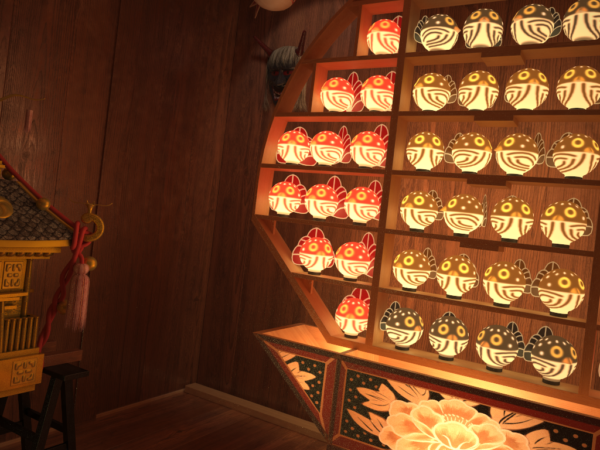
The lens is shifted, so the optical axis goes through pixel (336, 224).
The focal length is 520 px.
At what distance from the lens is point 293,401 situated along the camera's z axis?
9.23 ft

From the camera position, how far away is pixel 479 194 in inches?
94.3

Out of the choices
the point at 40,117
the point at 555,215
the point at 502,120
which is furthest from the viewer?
the point at 40,117

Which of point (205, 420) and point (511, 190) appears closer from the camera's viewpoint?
point (511, 190)

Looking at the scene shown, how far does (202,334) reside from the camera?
10.4 ft

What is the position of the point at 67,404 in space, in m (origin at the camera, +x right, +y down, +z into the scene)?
(-0.98, 0.66, 1.90)

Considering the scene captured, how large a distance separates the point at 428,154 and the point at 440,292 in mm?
838

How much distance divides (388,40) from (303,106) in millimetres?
982

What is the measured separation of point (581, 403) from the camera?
1.58 metres

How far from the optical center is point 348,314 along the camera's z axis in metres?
1.97

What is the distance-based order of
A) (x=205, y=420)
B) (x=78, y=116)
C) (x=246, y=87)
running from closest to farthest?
(x=78, y=116)
(x=205, y=420)
(x=246, y=87)

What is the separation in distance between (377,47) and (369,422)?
1383 mm

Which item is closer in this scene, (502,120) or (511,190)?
(502,120)

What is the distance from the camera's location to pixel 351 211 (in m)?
2.00

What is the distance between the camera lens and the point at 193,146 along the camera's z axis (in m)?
2.94

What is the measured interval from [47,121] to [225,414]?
5.55 ft

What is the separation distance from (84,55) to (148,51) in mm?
366

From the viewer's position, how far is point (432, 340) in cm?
182

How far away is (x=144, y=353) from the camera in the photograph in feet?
9.14

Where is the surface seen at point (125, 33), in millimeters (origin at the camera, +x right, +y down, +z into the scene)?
(-1009, -917, 2482)

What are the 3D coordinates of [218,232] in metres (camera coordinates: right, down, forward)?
(-0.72, 0.05, 3.14)

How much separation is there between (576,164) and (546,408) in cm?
75

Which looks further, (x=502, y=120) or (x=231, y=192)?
(x=231, y=192)
